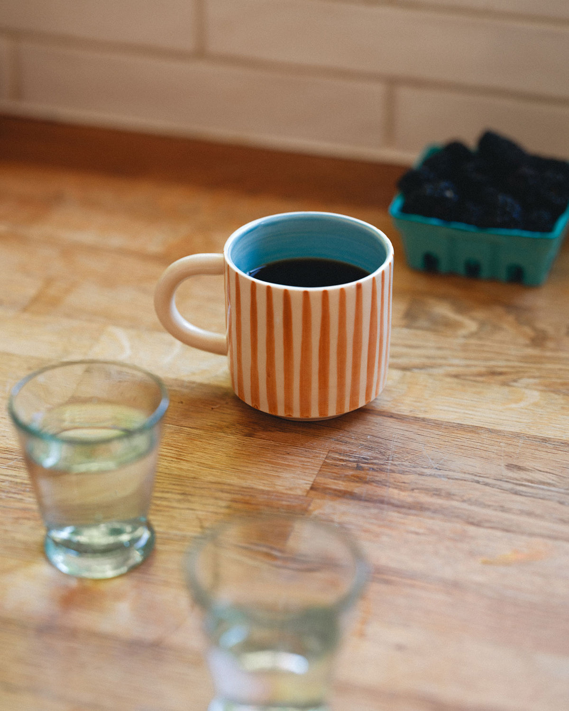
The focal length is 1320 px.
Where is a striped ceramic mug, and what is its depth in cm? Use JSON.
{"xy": [295, 321], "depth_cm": 62.2}
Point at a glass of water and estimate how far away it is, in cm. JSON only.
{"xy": [91, 460], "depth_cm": 55.6}
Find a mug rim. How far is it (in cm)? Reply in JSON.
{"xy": [304, 214], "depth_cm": 67.5}
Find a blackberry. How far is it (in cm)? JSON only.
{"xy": [433, 200], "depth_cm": 76.9}
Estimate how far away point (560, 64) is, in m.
0.882
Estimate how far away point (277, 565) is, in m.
0.543
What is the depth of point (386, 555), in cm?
58.9
